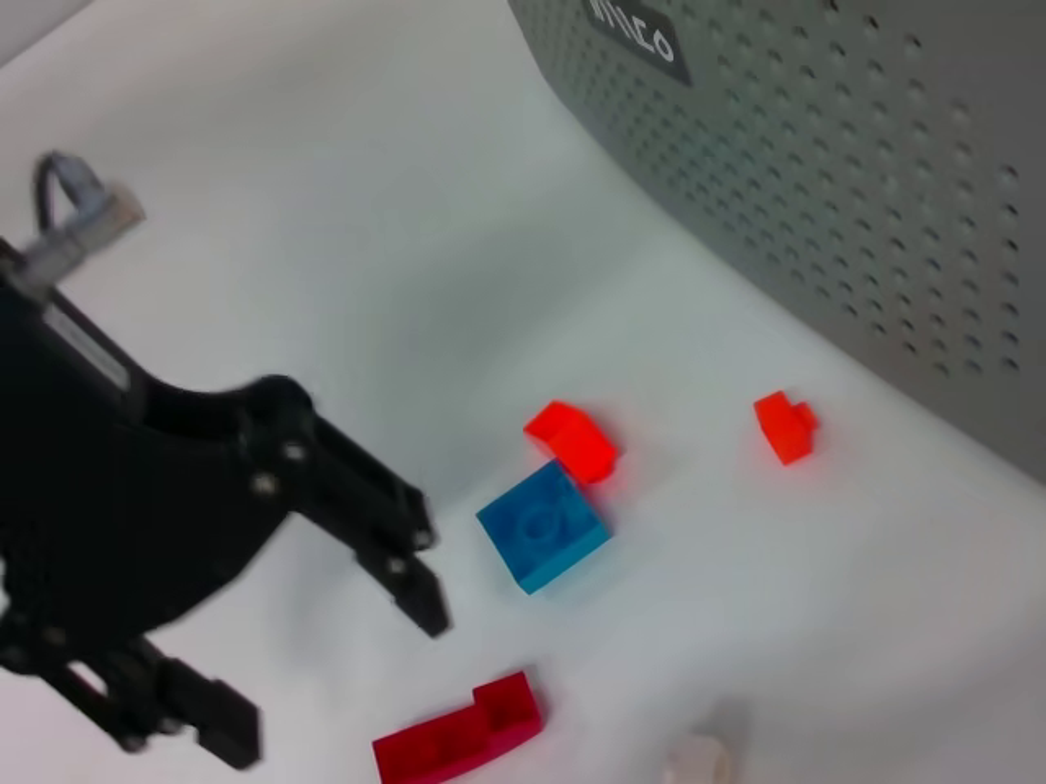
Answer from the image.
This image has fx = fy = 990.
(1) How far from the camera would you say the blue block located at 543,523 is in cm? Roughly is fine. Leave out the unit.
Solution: 31
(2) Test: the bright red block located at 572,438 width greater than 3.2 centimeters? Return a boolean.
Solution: False
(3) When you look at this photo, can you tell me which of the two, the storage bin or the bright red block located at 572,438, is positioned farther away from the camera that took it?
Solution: bright red block
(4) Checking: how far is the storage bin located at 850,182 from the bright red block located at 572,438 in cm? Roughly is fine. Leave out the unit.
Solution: 13
